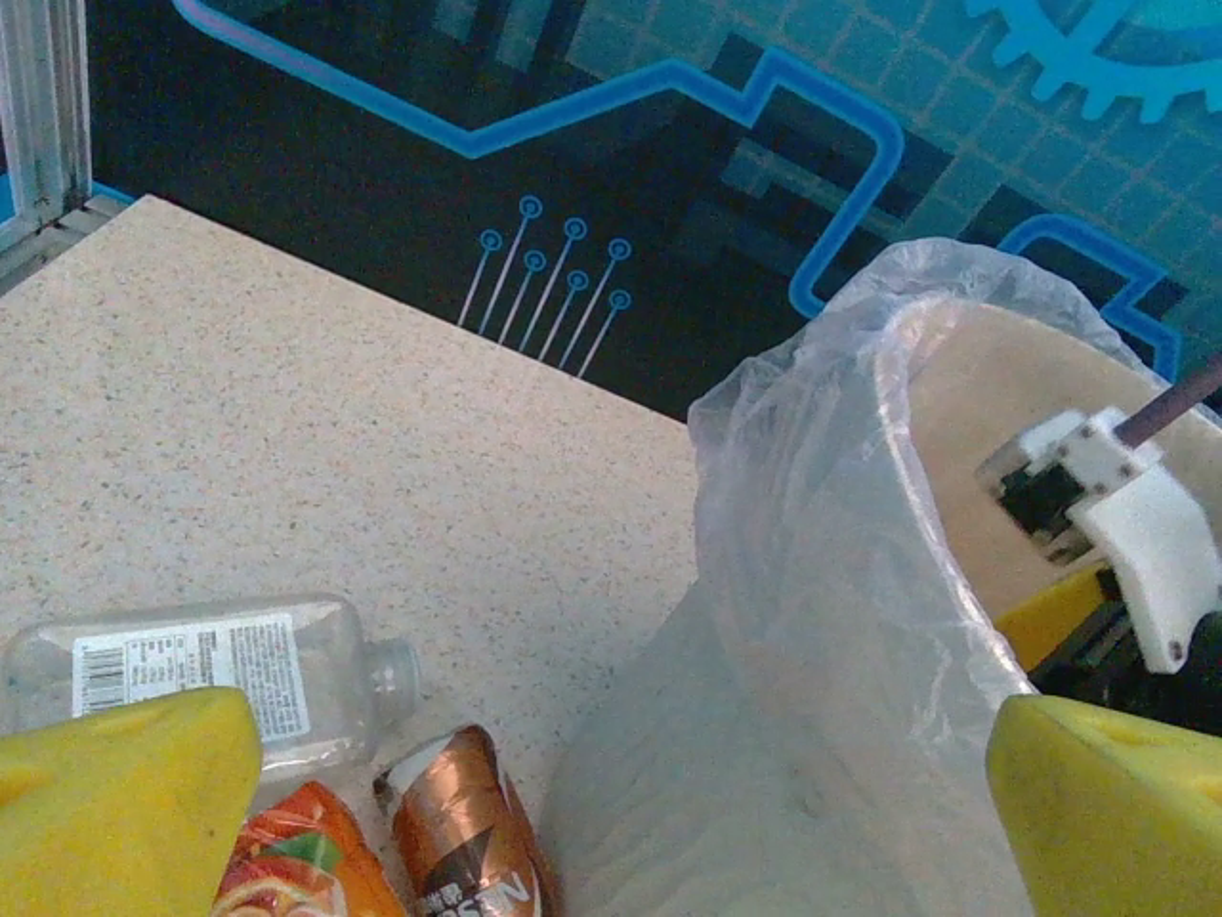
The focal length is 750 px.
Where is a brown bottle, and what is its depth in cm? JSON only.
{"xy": [464, 831], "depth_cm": 31.0}
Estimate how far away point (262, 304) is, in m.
0.545
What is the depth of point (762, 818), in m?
0.209
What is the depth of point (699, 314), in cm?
59.8
